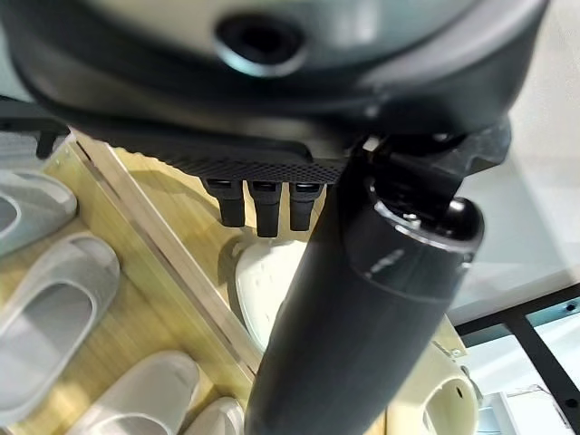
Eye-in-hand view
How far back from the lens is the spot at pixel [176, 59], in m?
about 0.041 meters
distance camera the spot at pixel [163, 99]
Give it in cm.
about 4.6 centimeters
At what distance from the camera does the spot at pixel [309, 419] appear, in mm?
about 82 millimeters
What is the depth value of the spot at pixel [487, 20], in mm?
about 38 millimeters
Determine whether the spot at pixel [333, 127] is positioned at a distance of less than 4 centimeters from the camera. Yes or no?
no
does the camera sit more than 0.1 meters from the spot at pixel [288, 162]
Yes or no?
no
